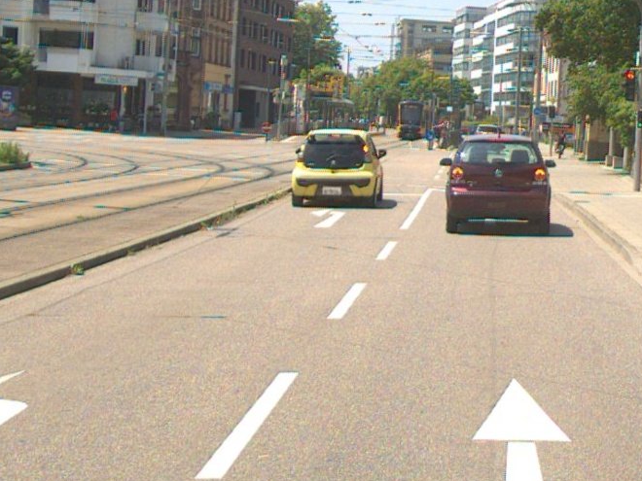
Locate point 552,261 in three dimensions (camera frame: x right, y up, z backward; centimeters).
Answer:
(272, -24, -1835)

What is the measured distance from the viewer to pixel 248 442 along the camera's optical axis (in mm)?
7808

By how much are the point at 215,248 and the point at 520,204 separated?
210 inches

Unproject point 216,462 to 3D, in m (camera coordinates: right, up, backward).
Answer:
(-0.47, -0.96, -7.36)

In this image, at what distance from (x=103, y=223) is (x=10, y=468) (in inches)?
604

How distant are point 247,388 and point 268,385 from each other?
207 millimetres

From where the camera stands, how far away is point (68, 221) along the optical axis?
22.8m

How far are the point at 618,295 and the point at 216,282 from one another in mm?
3973

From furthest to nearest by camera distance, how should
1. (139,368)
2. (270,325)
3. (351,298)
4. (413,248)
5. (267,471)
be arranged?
(413,248)
(351,298)
(270,325)
(139,368)
(267,471)

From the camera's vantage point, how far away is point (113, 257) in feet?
60.3

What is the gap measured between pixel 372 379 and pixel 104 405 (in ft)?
5.63

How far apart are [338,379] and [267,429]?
5.19 feet

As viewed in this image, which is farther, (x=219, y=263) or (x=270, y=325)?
(x=219, y=263)

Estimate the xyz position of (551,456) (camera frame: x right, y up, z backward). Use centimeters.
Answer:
(109, -98, -748)

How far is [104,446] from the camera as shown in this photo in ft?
25.7

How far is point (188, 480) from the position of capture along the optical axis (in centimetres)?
700

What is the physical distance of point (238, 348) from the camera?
10972mm

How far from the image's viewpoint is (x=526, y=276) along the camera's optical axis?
648 inches

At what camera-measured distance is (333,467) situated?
7162mm

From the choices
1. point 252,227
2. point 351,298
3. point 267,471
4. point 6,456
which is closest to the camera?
point 267,471

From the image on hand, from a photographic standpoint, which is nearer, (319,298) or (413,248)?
(319,298)

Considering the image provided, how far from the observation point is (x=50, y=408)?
8.78 metres

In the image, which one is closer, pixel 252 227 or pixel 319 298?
pixel 319 298
